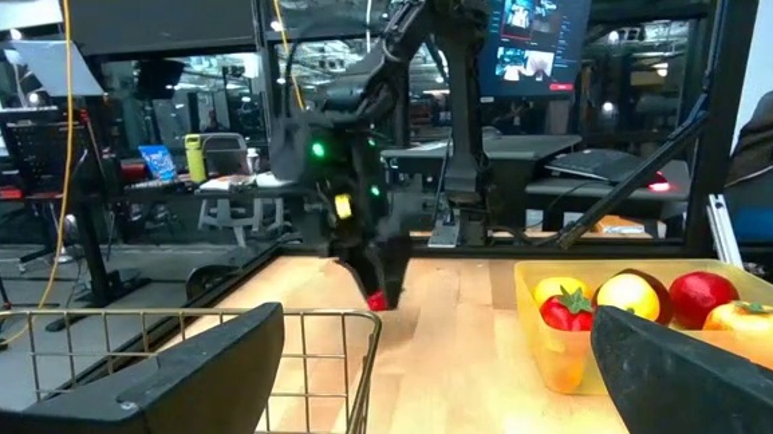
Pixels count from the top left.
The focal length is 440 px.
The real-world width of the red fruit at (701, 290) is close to 5.3 cm.
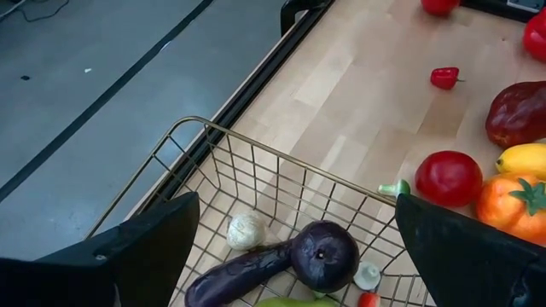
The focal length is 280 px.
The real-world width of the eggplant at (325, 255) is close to 6.7 cm.
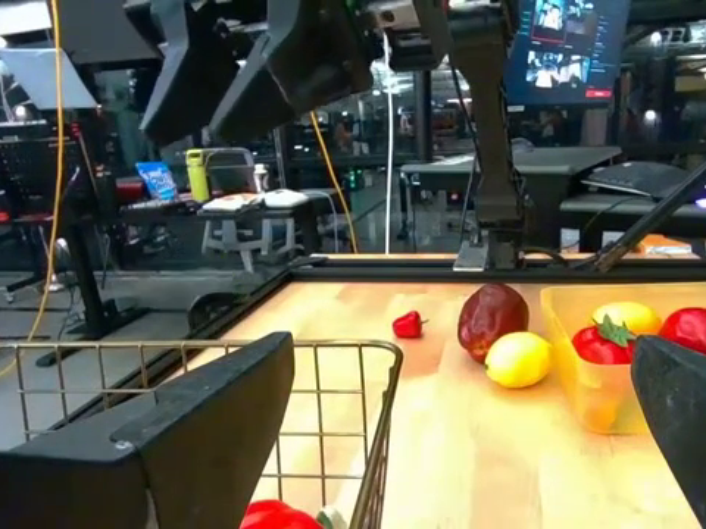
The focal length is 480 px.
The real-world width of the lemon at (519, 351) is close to 6.0 cm.
